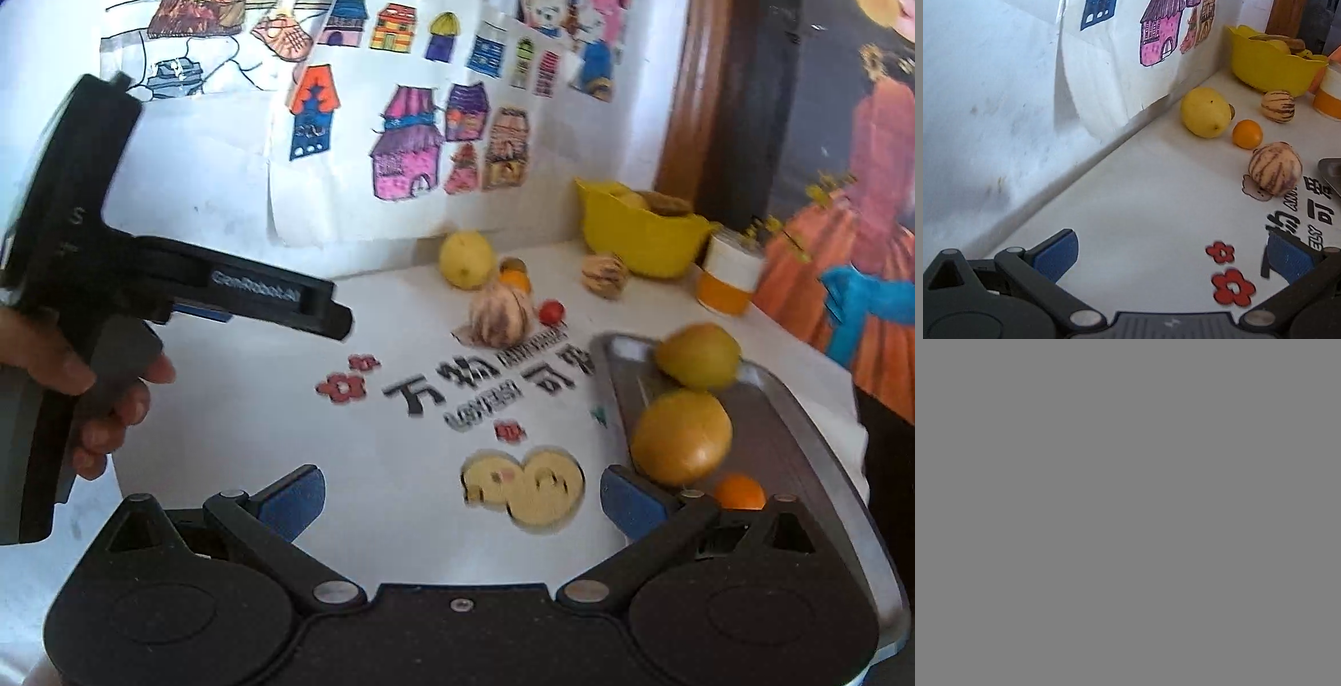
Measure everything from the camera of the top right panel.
The z-distance from the camera to the striped fruit at [1275, 168] is 9.5 inches.
Measured from the camera, the smooth yellow pear at [1204, 112] is 11.9 inches away.
The distance of the striped fruit at [1275, 168] from the smooth yellow pear at [1204, 112] is about 3.9 inches.
